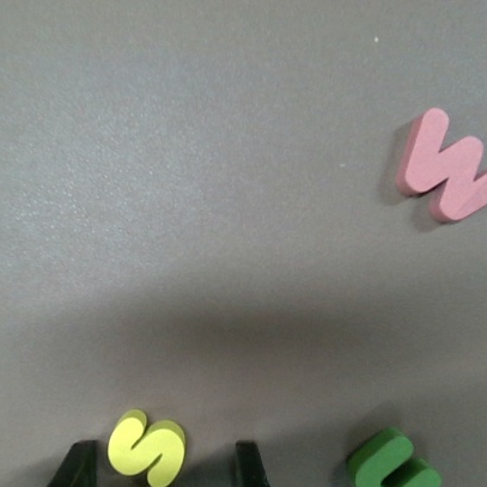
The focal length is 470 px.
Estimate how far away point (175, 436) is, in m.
0.148
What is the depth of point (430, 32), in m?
0.144
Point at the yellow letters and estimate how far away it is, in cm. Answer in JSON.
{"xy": [147, 449], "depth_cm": 14.8}
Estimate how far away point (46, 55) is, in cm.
14.4
